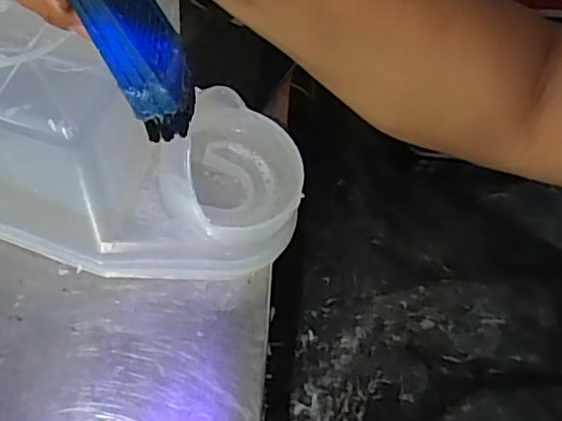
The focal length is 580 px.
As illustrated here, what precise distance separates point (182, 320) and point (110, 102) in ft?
0.57

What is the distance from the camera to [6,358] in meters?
0.35

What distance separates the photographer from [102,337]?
1.205 ft

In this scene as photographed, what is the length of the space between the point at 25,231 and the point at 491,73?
0.29 m

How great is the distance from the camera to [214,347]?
1.232 ft

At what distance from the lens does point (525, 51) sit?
1.124ft

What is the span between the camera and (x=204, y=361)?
371mm

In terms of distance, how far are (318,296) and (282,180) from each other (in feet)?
0.46

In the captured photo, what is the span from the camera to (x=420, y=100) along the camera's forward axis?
0.34 meters

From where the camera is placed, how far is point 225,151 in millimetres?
385

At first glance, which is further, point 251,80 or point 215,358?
point 251,80

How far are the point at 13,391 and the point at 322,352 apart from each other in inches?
8.45

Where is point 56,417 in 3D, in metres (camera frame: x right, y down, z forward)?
(-0.135, 0.121, 0.345)

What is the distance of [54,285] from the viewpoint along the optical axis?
0.38m

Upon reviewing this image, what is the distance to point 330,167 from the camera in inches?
22.11

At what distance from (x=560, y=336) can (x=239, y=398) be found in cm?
24.1

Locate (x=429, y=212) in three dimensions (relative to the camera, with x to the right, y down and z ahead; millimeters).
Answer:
(122, -3, 550)

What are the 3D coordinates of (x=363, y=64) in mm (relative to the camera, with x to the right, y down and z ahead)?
(43, -81, 324)

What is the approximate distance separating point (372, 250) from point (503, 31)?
20.5 cm
